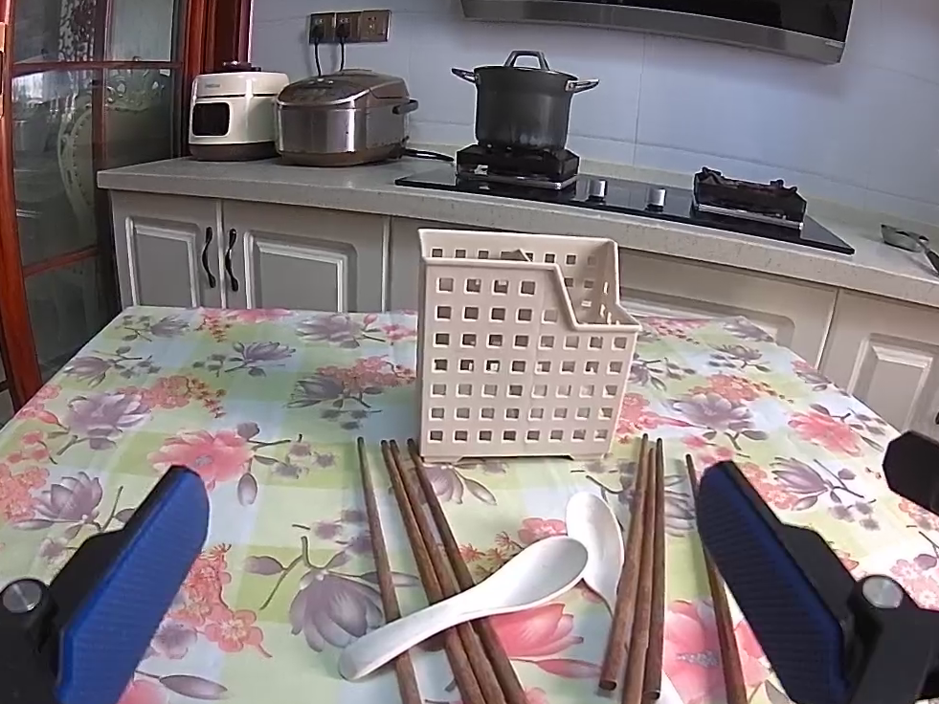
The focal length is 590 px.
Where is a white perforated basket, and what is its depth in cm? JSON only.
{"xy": [527, 338], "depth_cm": 38.0}
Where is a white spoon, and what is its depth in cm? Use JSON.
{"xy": [548, 567], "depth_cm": 29.6}
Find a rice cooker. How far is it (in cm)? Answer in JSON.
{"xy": [229, 105], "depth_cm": 129.3}
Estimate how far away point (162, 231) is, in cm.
120.4
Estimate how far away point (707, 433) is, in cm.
46.2
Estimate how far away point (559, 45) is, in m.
1.345
